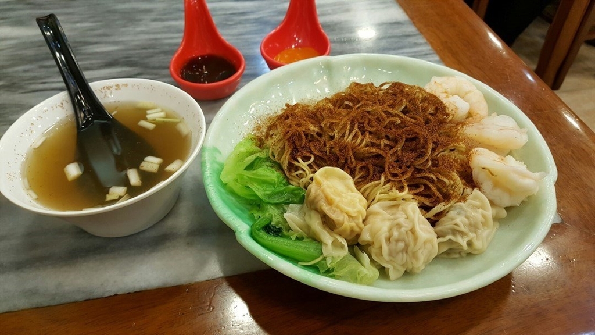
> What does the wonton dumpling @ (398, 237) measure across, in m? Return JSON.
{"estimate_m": 0.049}
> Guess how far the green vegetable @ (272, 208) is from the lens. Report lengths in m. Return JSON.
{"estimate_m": 0.309}
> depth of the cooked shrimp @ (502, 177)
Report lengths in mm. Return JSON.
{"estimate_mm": 304}
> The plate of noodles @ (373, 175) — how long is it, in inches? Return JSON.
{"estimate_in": 9.9}
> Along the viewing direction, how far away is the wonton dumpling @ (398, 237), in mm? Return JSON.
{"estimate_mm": 288}
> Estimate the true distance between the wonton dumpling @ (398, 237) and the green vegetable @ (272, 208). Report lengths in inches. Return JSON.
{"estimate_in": 3.3}
